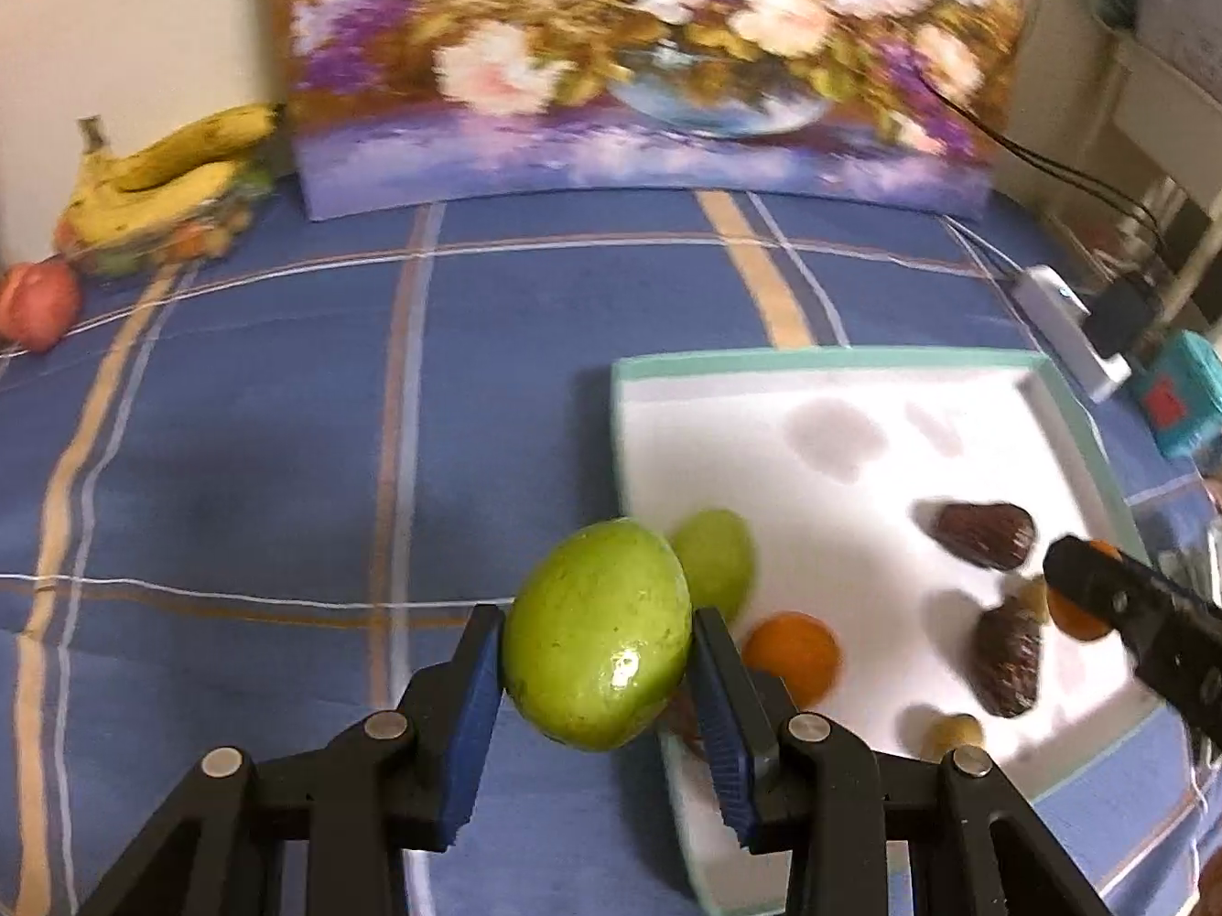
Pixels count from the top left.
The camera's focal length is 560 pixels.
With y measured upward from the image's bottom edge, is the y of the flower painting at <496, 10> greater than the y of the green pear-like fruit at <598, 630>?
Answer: yes
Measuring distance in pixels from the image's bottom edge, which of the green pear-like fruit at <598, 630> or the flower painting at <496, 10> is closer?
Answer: the green pear-like fruit
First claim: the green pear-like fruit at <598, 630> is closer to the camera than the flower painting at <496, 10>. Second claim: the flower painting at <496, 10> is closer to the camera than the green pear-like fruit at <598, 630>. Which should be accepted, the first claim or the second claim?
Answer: the first claim
